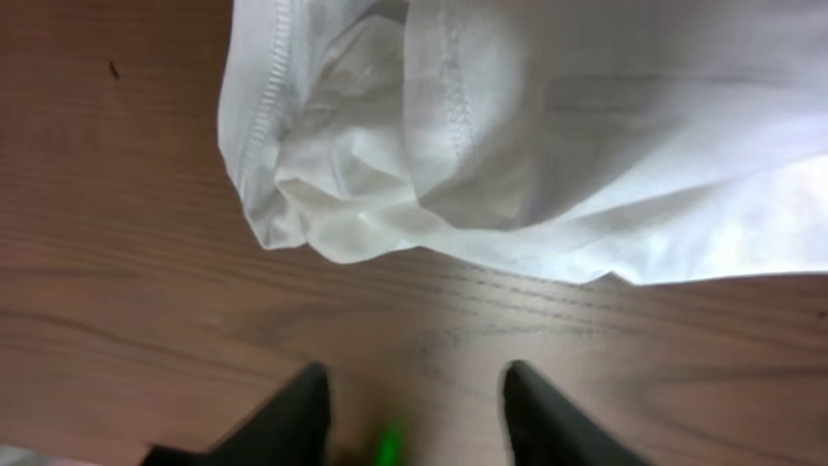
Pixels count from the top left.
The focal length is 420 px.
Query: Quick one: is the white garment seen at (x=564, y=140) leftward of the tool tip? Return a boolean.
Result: False
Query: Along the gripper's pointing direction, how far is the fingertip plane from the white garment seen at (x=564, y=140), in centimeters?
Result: 2.7
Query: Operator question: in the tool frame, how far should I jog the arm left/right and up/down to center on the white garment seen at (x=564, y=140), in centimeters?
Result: 3.5 to the right and 4.8 up
